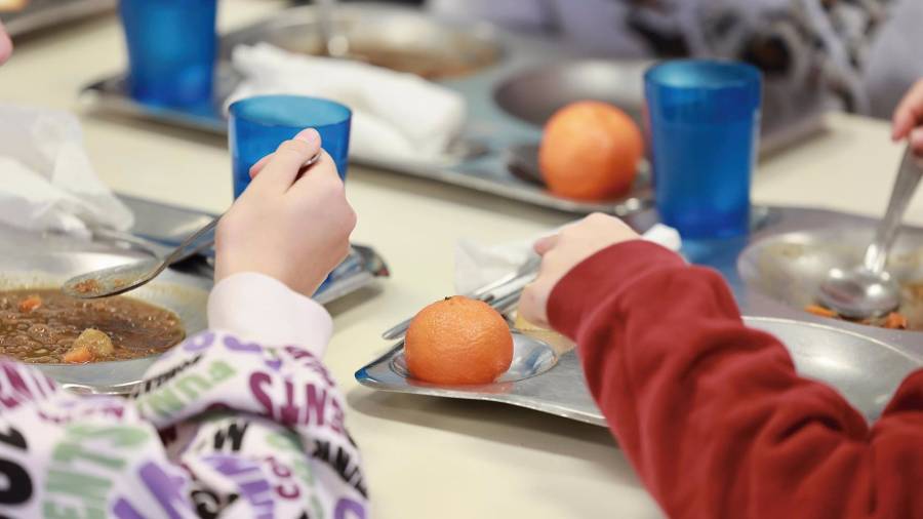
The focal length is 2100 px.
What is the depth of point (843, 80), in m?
1.854
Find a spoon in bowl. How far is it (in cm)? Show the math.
Location: (145, 267)
Edges: (71, 295), (319, 158)
Size in pixels = √((319 − 71)² + (295 − 158)²) = 283 px
Physical size ≈ 16.5 cm
Depth = focal length × physical size ÷ size in pixels = 2100 × 16.5 ÷ 283 = 122.4 cm
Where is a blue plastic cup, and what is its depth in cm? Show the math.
Location: (283, 126)
Edges: (228, 136), (349, 128)
Size in pixels = √((349 − 228)² + (136 − 128)²) = 121 px
Physical size ≈ 7.2 cm
Depth = focal length × physical size ÷ size in pixels = 2100 × 7.2 ÷ 121 = 125.0 cm
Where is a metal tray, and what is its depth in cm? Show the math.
Location: (186, 222)
Edges: (134, 222), (387, 275)
Size in pixels = √((387 − 134)² + (275 − 222)²) = 258 px
Physical size ≈ 16.2 cm
Depth = focal length × physical size ÷ size in pixels = 2100 × 16.2 ÷ 258 = 131.9 cm
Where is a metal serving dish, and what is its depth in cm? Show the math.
Location: (577, 403)
Edges: (360, 383), (918, 362)
Size in pixels = √((918 − 360)² + (383 − 362)²) = 558 px
Physical size ≈ 31.3 cm
Depth = focal length × physical size ÷ size in pixels = 2100 × 31.3 ÷ 558 = 117.8 cm
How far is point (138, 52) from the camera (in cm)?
160.7
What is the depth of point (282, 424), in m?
0.994
